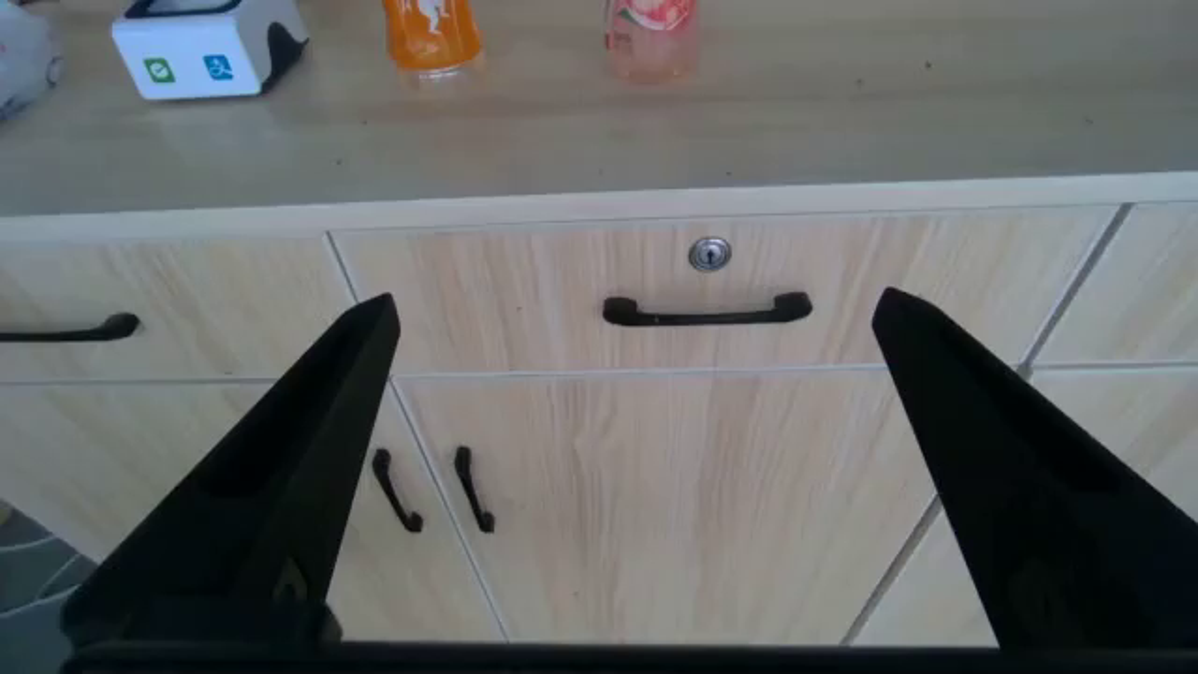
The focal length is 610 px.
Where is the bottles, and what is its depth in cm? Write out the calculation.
Position in the image: (435, 30)
Opposite edges: (388, 36), (480, 36)
Apparent span = 480 - 388 = 92 px
True span: about 6.0 cm
Depth = focal length * true span / apparent span = 610 * 6.0 / 92 = 39.8 cm
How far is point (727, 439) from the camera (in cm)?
46.3
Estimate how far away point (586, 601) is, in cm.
73.5
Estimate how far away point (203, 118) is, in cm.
40.3
